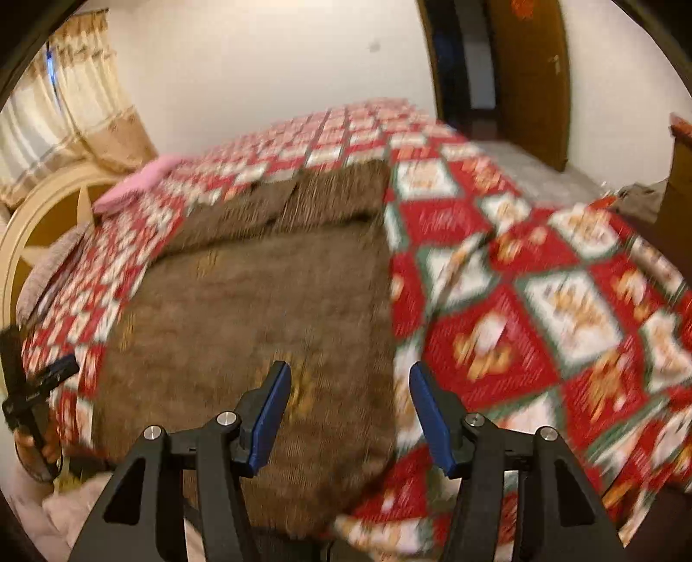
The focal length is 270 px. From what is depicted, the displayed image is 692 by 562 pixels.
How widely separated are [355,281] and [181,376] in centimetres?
20.3

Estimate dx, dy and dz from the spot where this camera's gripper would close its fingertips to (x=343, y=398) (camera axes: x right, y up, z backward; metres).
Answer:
(-0.005, -0.036, -0.054)

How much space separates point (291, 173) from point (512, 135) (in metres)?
2.637

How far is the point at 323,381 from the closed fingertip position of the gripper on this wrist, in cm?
7.4

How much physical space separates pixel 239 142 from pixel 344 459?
1446 mm

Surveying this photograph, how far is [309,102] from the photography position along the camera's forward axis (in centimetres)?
180.5

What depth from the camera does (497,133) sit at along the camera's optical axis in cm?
230.3

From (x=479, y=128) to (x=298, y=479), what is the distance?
3611mm

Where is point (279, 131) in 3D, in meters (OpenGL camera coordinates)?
(-0.321, 0.766, -1.019)

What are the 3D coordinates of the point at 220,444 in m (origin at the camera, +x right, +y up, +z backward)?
(-0.036, -0.041, -0.060)

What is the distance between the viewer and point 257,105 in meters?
1.747

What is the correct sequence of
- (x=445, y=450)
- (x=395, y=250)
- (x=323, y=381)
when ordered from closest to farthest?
(x=445, y=450), (x=323, y=381), (x=395, y=250)

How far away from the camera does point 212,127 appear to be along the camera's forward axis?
1.781 m

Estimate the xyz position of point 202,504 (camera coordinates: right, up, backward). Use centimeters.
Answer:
(-3.4, -4.8, -4.0)

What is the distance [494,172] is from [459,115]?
11.940ft

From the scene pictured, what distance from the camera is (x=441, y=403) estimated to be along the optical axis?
0.082 metres

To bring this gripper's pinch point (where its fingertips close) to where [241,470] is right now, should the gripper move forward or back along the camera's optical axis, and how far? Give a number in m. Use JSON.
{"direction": "back", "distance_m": 0.069}

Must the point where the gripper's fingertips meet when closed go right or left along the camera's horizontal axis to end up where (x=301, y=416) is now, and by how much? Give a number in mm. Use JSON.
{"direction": "left", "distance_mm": 36}

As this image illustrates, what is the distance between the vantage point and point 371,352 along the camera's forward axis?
0.198 metres

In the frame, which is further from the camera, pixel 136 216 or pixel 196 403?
pixel 136 216

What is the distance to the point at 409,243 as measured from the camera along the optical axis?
266 millimetres

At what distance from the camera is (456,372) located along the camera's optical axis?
0.167 meters

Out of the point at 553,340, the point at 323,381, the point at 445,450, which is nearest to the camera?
the point at 445,450

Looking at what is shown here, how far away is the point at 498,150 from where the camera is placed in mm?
1915

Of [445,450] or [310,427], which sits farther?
[310,427]

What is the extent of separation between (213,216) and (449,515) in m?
0.532

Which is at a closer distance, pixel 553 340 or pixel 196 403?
pixel 553 340
